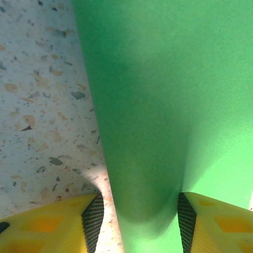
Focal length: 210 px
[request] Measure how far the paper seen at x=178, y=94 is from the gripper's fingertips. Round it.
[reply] 5 cm
